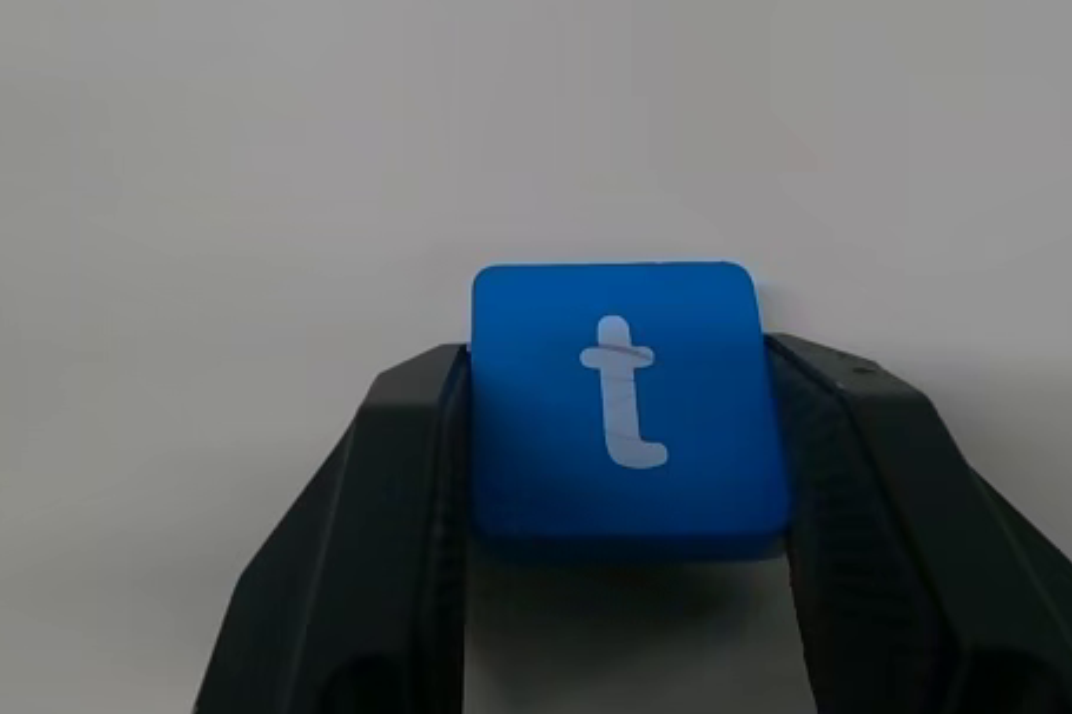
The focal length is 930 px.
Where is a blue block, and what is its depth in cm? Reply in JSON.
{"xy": [620, 406], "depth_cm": 9.3}
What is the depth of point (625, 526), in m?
0.087
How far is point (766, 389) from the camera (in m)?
0.094
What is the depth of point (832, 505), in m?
0.075
